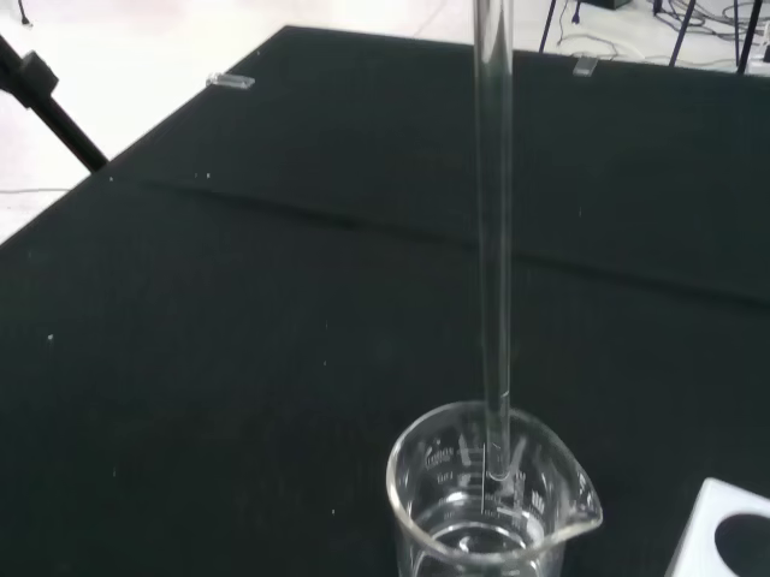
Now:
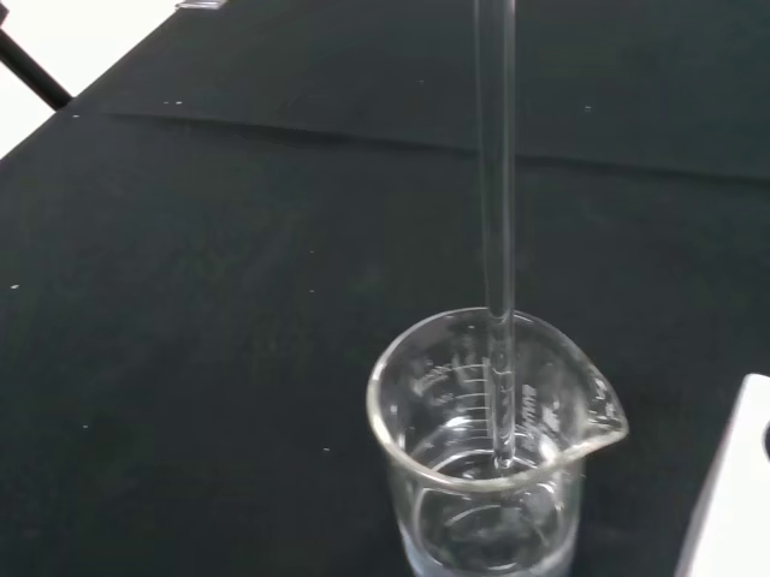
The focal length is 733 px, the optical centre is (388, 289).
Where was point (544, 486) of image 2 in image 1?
[530, 563]
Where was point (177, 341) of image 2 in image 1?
[200, 402]
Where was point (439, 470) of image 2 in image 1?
[438, 538]
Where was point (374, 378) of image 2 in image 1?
[393, 455]
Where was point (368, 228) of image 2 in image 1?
[378, 308]
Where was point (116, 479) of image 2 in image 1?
[141, 528]
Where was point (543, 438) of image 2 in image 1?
[530, 518]
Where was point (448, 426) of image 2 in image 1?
[448, 500]
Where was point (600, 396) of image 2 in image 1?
[582, 488]
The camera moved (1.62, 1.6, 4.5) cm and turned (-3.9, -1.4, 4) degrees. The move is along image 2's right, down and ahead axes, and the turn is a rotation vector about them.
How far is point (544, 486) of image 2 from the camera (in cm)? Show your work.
Same point in image 1: (530, 563)
Lens distortion: small
With the camera's turn undone = (530, 563) rotated by (3.9, 1.4, -4) degrees = (562, 498)
Shift in x = 562 - 544 = 18 px
Pixels from centre = 562 - 388 = 174 px
Depth = (focal length · move right - pixels from centre · move ahead) / shift = (733 · 1.62 - 174 · 4.5) / 18 = (1187.46 - 783) / 18 = 404.46 / 18 = 22.5 cm
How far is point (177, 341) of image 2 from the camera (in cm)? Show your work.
Same point in image 1: (200, 402)
Lens distortion: small
With the camera's turn undone = (200, 402) rotated by (3.9, 1.4, -4) degrees = (227, 363)
Shift in x = 227 - 177 = 50 px
Pixels from centre = 227 - 388 = -161 px
Depth = (focal length · move right - pixels from centre · move ahead) / shift = (733 · 1.62 - (-161) · 4.5) / 50 = (1187.46 - (-724.5)) / 50 = 1911.96 / 50 = 38.2 cm
